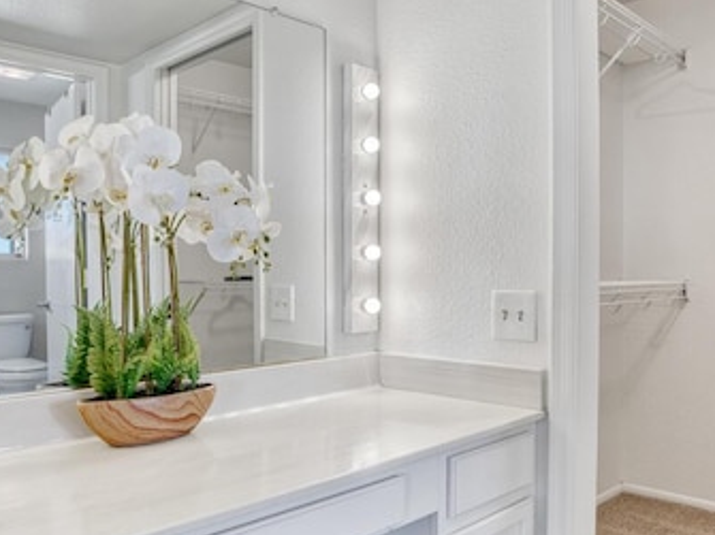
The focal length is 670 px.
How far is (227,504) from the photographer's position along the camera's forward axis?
101cm

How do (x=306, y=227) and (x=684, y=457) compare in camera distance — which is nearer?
(x=306, y=227)

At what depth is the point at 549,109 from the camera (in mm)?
1674

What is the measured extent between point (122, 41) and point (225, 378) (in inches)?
32.3

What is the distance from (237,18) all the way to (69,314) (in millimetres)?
858

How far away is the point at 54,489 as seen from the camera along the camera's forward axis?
1.08 meters

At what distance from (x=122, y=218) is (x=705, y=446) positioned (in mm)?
2778

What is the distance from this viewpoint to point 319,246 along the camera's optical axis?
6.25 ft

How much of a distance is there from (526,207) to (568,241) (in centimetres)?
15

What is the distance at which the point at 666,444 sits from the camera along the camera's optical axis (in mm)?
3152

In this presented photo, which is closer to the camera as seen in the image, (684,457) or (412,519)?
(412,519)

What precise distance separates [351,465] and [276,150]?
940 millimetres

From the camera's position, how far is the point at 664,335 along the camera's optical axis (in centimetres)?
314

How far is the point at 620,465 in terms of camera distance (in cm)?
327

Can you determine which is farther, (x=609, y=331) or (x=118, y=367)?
(x=609, y=331)

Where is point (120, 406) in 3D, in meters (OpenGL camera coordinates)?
(-0.46, -0.27, -1.29)

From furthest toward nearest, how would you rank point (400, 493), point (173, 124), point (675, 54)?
point (675, 54) > point (173, 124) > point (400, 493)

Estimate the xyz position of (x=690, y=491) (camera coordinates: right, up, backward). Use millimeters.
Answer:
(1532, -1035, -3082)

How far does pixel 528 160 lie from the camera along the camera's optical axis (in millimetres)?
1723

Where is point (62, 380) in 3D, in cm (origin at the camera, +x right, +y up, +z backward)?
(-62, -24, -139)

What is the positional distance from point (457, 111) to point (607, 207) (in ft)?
5.34

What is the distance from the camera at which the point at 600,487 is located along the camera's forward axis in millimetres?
3163

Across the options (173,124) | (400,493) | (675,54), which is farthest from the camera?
(675,54)
